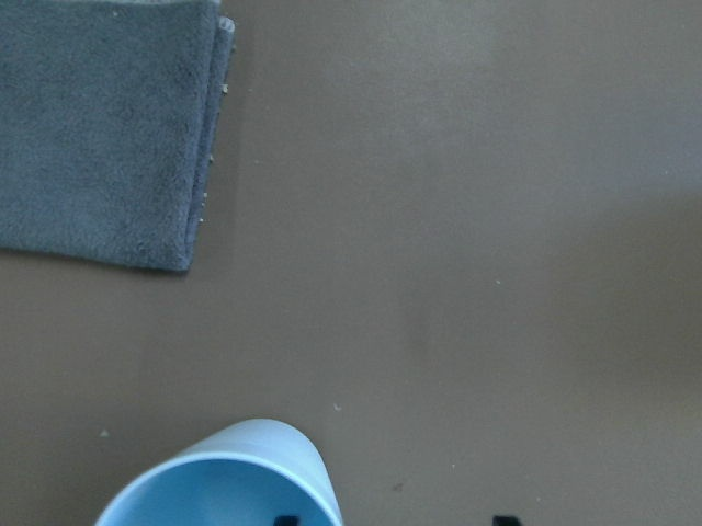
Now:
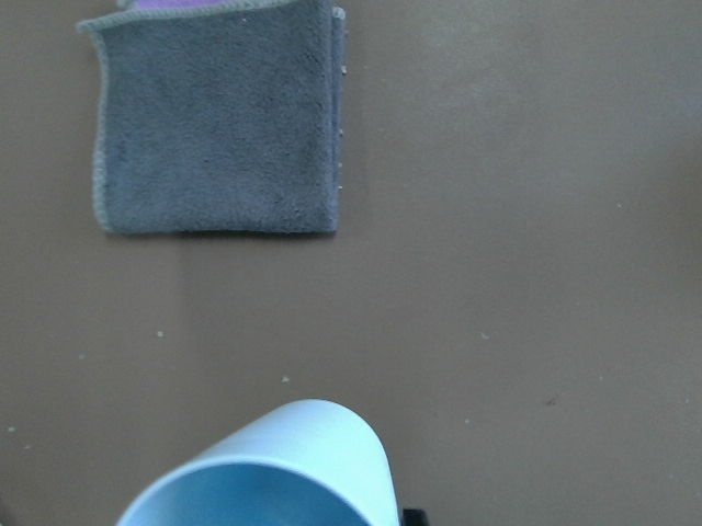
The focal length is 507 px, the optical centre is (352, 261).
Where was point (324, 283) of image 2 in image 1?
[166, 328]
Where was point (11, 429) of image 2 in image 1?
out of view
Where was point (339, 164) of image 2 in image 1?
[203, 195]
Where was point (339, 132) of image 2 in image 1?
[208, 158]
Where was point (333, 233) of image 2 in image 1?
[185, 273]
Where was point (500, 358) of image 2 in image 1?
[351, 435]
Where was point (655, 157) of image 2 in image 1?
[542, 237]
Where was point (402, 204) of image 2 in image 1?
[267, 250]
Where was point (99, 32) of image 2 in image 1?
out of view
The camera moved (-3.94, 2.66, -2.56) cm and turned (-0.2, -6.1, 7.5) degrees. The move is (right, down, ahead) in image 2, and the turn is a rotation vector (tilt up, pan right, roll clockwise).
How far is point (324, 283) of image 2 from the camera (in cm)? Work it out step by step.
In image 1: (166, 328)
Lens distortion: small
Corrected for the turn = (166, 328) rotated by (0.2, 6.1, -7.5) degrees = (235, 344)
Shift in x = 235 - 324 = -89 px
Pixels from centre = 235 - 352 = -117 px
Depth = (focal length * move right - pixels from centre * move ahead) / shift = (507 * (-3.94) - (-117) * (-2.56)) / (-89) = (-1997.58 - 299.52) / (-89) = -2297.1 / (-89) = 25.8 cm
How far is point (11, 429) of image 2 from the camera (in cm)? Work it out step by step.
In image 1: out of view, so can't triangulate
Depth ≈ 26.8 cm
